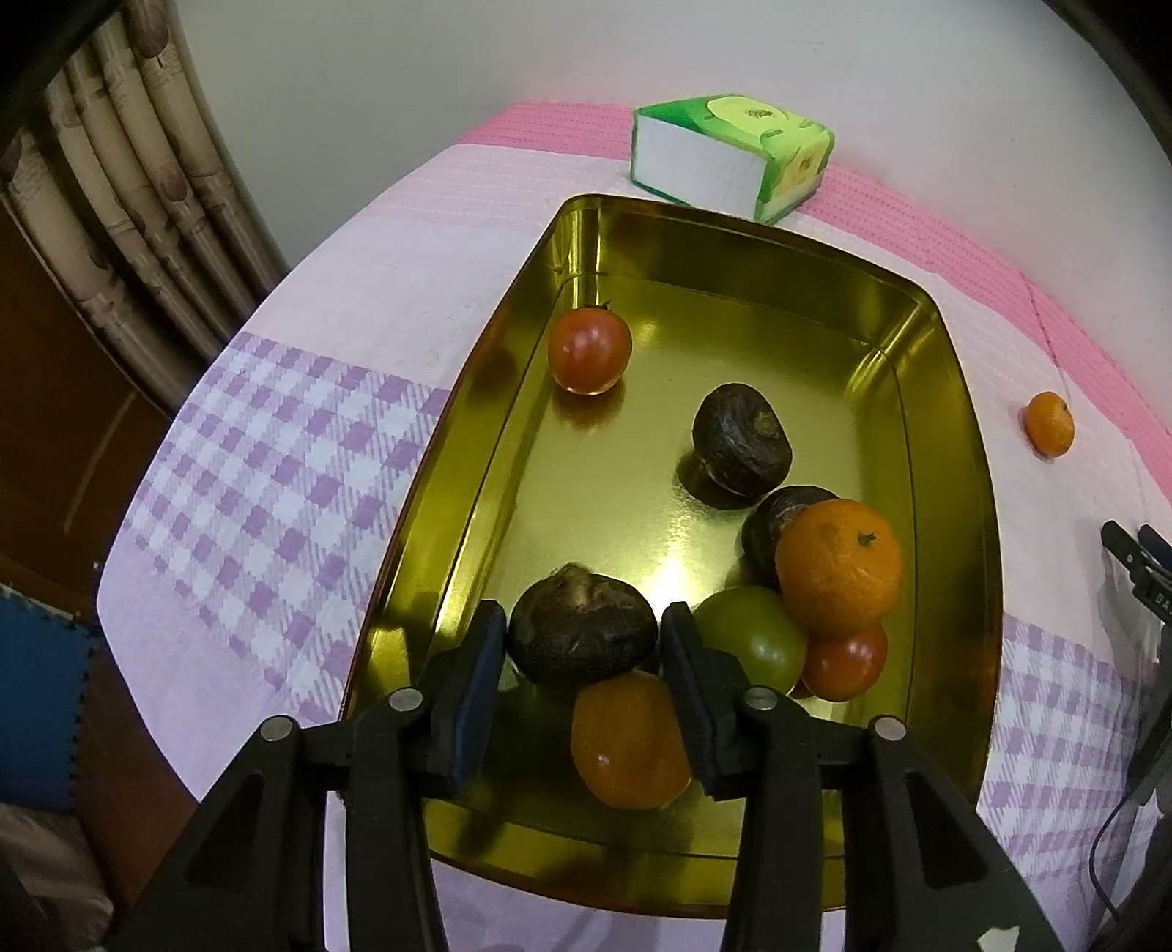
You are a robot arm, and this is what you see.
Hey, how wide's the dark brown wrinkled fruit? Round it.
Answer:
4cm
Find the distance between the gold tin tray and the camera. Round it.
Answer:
14cm
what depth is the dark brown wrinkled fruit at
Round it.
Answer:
10cm
